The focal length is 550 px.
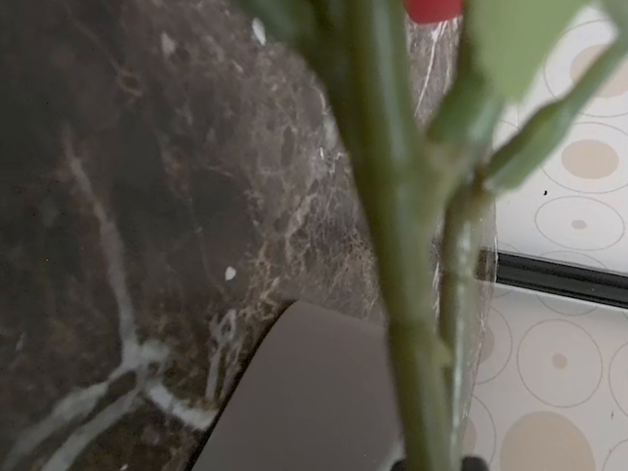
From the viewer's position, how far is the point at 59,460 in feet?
0.363

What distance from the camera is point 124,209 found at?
11.2cm

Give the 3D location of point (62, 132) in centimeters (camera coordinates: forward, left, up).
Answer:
(9.7, 3.8, 1.6)

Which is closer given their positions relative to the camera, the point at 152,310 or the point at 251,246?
the point at 152,310

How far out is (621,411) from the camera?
0.601m

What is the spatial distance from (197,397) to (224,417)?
14mm

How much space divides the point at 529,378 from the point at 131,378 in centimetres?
62.3

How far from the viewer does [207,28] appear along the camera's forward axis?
12.1 cm

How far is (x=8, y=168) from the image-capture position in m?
0.091

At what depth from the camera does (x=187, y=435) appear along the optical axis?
143 mm

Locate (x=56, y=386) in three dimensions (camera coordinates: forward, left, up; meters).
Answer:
(0.107, 0.041, -0.023)

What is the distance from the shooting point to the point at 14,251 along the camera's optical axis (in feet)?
0.311

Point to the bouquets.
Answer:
(407, 281)

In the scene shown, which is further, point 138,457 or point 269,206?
point 269,206

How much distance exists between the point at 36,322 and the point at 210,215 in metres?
0.043

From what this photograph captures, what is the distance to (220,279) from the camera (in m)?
0.143

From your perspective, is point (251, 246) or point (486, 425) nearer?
point (251, 246)

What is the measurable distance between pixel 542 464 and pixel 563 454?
27 mm
